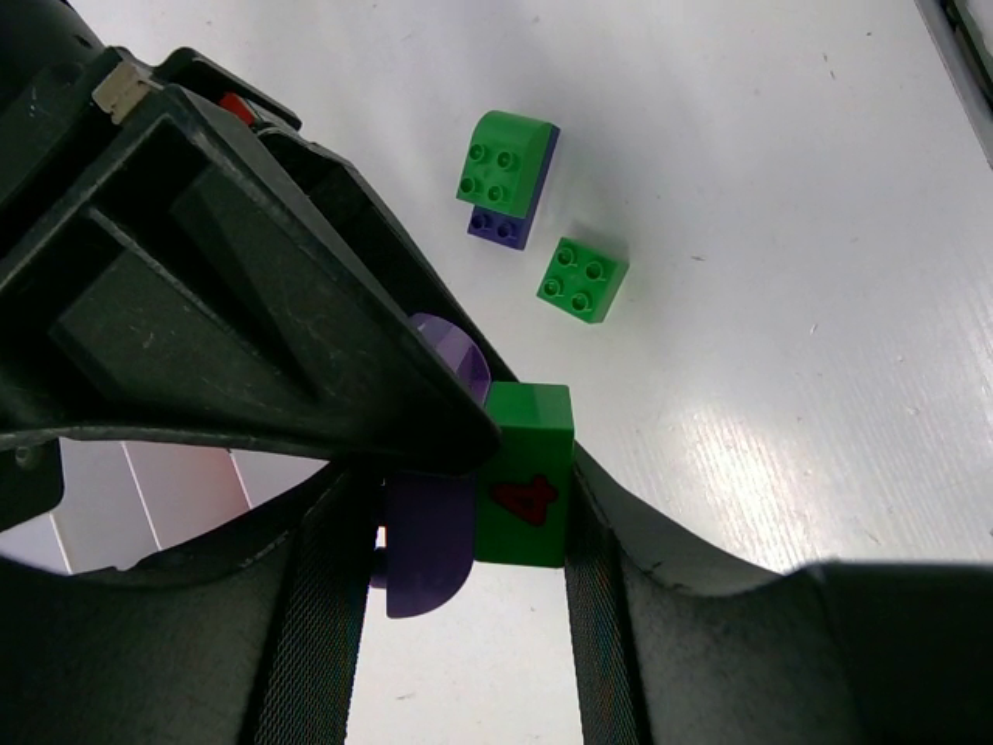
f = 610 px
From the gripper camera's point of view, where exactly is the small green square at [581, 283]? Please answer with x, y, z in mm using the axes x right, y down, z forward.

(41, -44, 289)

